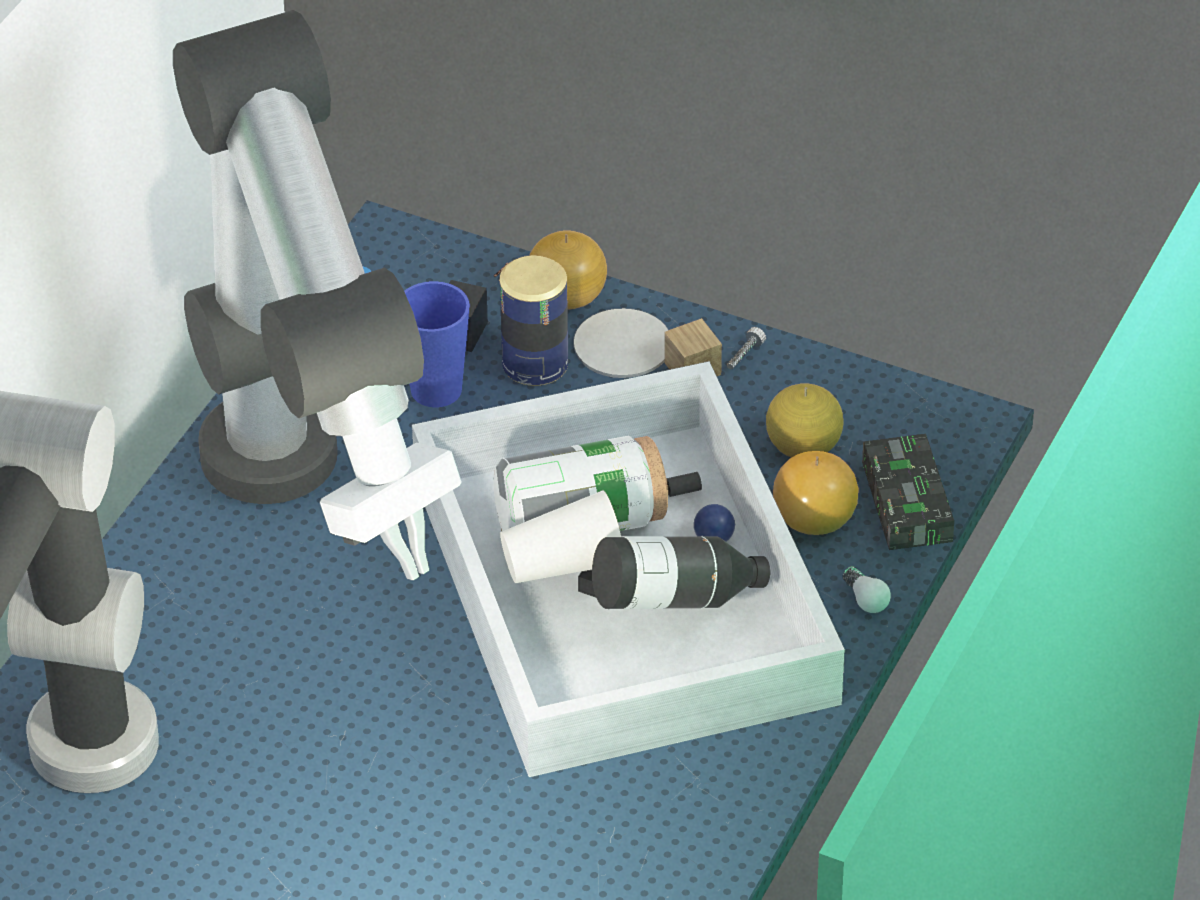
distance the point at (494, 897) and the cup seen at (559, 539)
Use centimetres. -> 37 centimeters
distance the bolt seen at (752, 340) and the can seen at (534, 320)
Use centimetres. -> 24 centimeters
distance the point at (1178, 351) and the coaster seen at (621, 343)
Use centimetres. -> 73 centimeters
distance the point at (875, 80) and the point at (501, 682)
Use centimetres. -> 220 centimeters
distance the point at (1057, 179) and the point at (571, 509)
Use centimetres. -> 196 centimeters
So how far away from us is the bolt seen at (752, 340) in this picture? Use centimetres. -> 416 centimeters
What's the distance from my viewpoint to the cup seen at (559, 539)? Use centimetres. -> 385 centimeters
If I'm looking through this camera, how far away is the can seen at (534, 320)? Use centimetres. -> 407 centimeters
